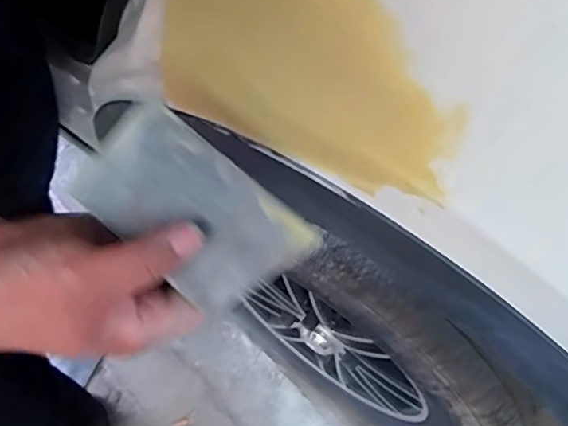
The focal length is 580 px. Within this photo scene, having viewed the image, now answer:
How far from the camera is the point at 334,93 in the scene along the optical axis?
355 mm

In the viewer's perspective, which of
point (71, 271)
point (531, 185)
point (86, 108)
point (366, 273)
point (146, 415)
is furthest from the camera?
point (146, 415)

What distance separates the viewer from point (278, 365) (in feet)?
3.429

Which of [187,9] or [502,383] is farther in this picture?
[502,383]

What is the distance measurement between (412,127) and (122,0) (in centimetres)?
47.9

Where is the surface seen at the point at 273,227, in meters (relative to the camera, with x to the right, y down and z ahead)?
(-0.006, 0.008, 0.324)

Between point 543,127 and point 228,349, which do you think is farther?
point 228,349

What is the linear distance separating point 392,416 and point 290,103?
1.995ft

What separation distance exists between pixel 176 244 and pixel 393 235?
0.536 feet

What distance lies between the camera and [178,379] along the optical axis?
1034 mm

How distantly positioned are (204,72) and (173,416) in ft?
2.488

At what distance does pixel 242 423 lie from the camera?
100.3cm

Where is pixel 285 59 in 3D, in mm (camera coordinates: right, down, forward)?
(1, -96, 362)

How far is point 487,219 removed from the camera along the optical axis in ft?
1.133

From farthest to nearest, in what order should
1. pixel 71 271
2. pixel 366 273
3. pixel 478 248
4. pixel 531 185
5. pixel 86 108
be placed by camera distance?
pixel 86 108, pixel 366 273, pixel 478 248, pixel 531 185, pixel 71 271

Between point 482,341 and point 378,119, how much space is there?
19.5 centimetres

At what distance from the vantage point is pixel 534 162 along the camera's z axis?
31.6cm

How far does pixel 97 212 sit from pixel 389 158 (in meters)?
0.178

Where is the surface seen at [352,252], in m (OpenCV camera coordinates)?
(0.067, 0.039, 0.566)

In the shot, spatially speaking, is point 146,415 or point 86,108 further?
point 146,415

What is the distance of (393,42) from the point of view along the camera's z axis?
321 millimetres

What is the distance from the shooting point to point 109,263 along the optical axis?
0.942 ft

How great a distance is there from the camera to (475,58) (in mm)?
304
